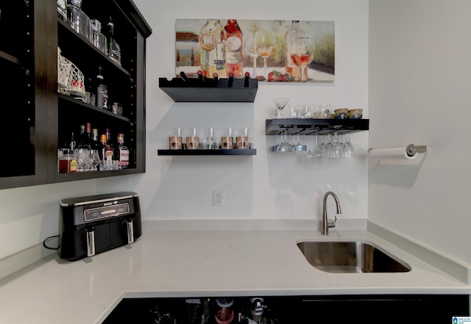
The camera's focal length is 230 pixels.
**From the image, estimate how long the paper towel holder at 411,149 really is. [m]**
About 0.29 meters.

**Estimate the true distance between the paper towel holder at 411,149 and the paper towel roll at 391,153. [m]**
About 0.09 meters.

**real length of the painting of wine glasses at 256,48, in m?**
About 1.03 meters.

